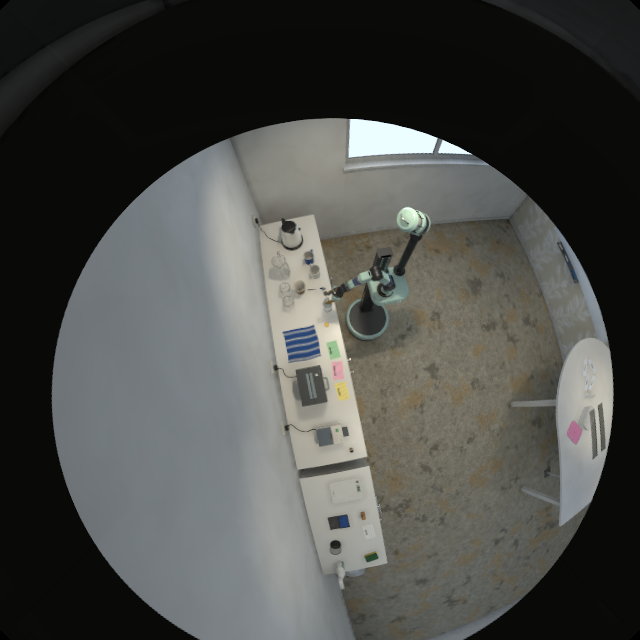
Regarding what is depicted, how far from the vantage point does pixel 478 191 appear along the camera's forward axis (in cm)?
251.5

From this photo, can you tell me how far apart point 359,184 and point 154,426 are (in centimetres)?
247.1

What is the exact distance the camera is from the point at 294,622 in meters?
0.61

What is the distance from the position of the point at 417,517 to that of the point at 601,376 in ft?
7.93

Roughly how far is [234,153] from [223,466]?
1.96 meters

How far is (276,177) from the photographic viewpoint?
2.02 m

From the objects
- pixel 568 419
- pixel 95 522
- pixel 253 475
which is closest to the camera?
pixel 95 522

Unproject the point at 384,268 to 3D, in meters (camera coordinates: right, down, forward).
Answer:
(0.430, -0.343, 1.732)

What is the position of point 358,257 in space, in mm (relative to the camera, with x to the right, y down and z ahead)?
(443, -719, 3009)

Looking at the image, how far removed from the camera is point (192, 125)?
16 mm

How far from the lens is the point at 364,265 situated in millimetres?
2977

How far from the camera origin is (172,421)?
1.651ft

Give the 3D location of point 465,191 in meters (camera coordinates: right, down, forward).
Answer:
(1.662, -1.468, 2.511)

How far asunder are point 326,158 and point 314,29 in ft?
7.48

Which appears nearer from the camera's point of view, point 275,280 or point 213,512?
point 213,512

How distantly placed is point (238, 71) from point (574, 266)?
3.71 m

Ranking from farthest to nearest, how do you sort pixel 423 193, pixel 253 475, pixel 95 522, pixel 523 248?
pixel 523 248 → pixel 423 193 → pixel 253 475 → pixel 95 522

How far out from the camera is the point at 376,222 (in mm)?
2938

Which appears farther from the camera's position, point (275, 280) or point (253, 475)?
point (275, 280)

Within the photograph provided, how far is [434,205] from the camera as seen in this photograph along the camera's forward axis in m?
2.74

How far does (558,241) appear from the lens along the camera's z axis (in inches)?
89.95

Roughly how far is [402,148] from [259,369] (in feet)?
7.07

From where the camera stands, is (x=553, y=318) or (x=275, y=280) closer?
(x=275, y=280)
